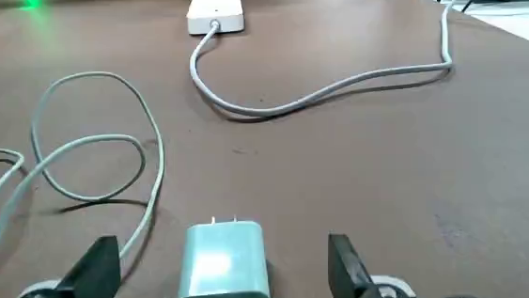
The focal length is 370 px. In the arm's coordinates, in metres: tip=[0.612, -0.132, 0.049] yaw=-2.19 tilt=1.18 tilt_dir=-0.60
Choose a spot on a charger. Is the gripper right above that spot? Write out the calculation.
Charger: pixel (225, 274)
Where the gripper would land: (231, 272)
Gap right in the image ≈ -0.002 m
Gap up in the image ≈ -0.001 m
Image right, in the arm's axes = (cos(yaw), sin(yaw)) = (cos(-2.19), sin(-2.19)) = (-0.580, -0.814)
Image up, in the arm's axes = (-sin(yaw), cos(yaw)) = (0.814, -0.580)
Move = gap right × image right + gap up × image up = -0.002 × (-0.580, -0.814) + (-0.001) × (0.814, -0.580) = (0.000, 0.002) m
New position = tip + move = (0.612, -0.132) + (0.000, 0.002) = (0.612, -0.130) m
Distance to move = √(0.000² + 0.002²) = 0.002 m
Lined up (within 0.02 m)? 0.002 < 0.02, so yes
